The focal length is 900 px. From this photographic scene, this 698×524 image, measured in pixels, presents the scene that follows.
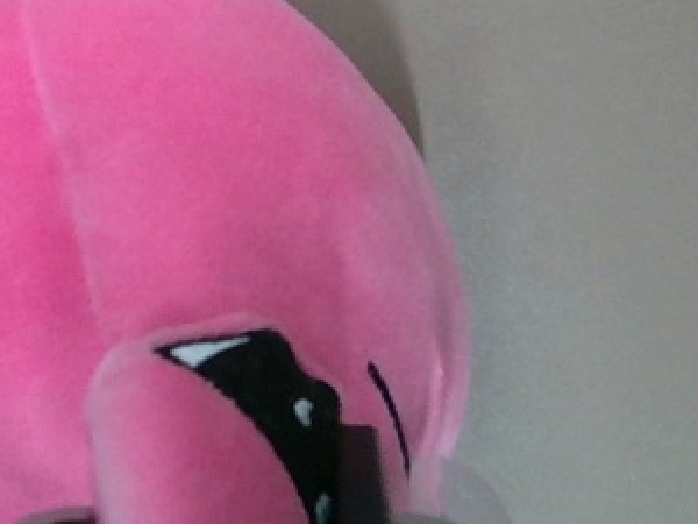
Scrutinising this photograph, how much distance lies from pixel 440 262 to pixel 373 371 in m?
0.083

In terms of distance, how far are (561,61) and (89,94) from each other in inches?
5.75

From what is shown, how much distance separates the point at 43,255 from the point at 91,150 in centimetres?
2.3

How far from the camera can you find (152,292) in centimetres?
17.0

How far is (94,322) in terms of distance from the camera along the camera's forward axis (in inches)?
6.81

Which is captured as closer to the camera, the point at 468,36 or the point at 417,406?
the point at 417,406

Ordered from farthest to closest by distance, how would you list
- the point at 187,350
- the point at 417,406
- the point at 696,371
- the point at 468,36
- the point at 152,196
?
the point at 696,371, the point at 468,36, the point at 417,406, the point at 152,196, the point at 187,350

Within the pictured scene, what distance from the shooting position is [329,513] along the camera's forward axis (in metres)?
0.139

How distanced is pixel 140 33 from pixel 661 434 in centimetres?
23.1

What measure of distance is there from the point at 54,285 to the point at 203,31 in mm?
61

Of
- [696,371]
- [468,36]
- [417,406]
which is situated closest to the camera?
[417,406]

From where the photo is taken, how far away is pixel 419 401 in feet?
0.680

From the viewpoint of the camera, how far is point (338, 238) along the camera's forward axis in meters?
0.185

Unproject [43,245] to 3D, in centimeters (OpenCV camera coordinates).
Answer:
(-6.0, -0.3, 17.6)

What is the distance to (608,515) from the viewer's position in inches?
13.16

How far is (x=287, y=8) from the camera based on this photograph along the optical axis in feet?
0.752

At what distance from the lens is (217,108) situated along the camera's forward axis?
7.12 inches

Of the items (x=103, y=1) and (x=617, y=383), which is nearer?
(x=103, y=1)

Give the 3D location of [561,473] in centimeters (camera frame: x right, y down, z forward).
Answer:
(7.4, 7.3, 32.6)

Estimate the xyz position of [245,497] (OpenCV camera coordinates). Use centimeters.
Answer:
(-1.5, 3.3, 13.3)

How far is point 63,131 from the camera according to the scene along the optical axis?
6.91 inches

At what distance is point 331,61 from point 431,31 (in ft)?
0.174

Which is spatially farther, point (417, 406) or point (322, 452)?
point (417, 406)
